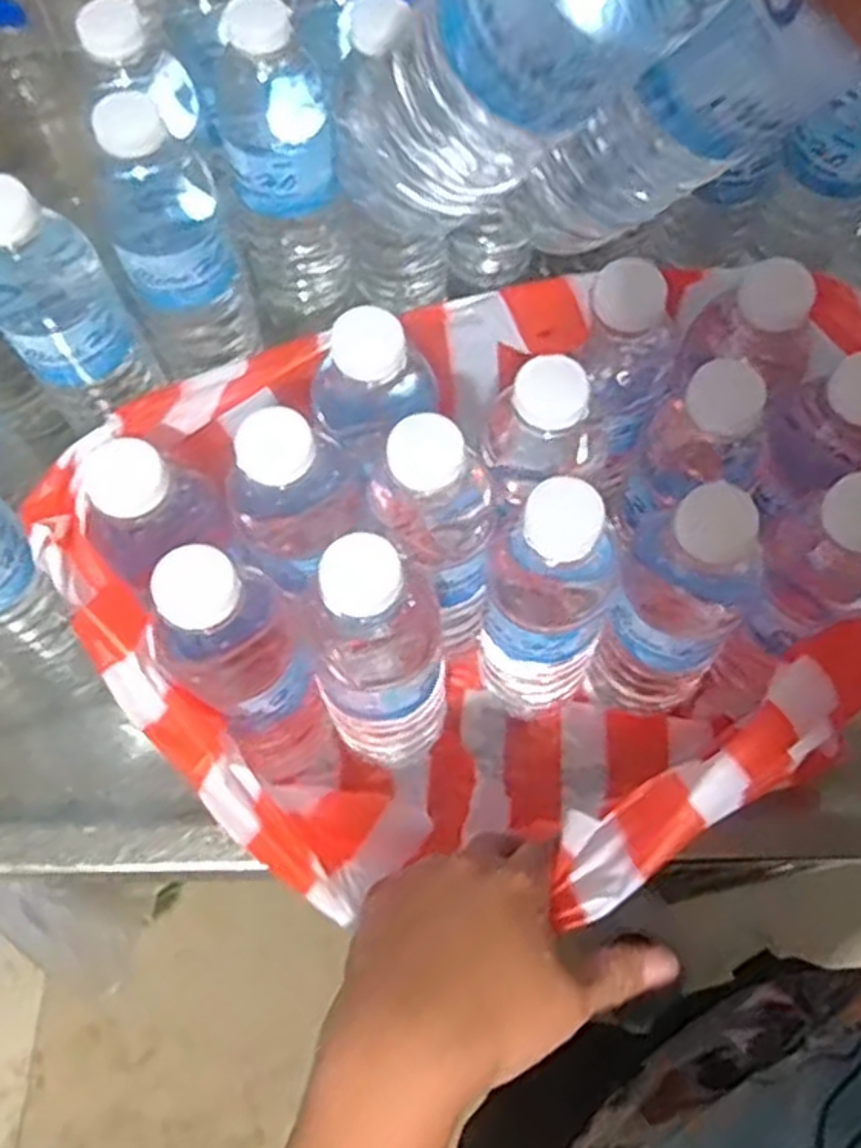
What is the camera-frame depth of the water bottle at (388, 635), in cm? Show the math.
Edge pixels: (373, 532), (385, 766)
True size across the view: about 11.1 cm
Apparent size = sqrt((385 - 373)^2 + (766 - 532)^2) = 234 px
Focal length: about 960 px
Depth = focal length * true size / apparent size = 960 * 11.1 / 234 = 45.5 cm
